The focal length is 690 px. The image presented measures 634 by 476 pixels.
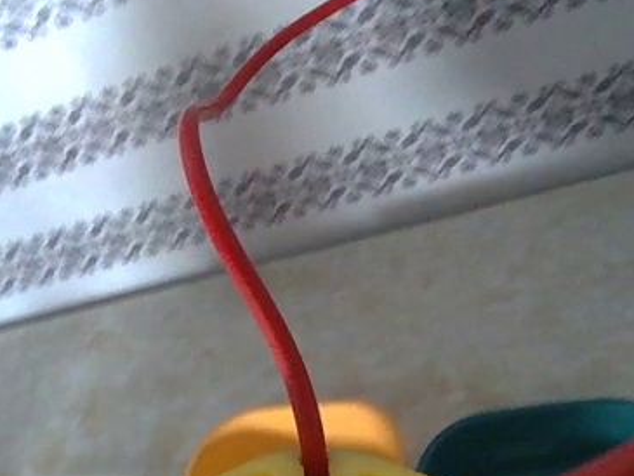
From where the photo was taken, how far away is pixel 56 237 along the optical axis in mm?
758

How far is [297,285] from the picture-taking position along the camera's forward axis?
2.299 feet

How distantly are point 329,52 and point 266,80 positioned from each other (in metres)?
0.064

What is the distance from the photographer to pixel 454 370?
0.556 metres

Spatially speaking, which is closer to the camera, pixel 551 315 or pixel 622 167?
pixel 551 315

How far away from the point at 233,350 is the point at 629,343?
35.1cm

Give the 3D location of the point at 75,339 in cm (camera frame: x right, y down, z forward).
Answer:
(-27.5, 11.6, 77.2)

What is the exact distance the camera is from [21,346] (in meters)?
0.800

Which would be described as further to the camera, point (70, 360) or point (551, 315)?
point (70, 360)

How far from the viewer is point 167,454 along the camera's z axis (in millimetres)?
600

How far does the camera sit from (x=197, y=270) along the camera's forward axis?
0.780m

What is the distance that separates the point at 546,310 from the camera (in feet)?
1.856

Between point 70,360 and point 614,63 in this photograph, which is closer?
point 614,63

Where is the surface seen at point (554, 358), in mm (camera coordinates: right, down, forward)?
(183, 93, 530)

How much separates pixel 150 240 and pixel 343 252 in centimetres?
21.7

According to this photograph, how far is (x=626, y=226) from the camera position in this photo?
59.9 centimetres

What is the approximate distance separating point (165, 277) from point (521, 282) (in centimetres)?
40.1

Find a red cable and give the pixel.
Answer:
[615, 462]
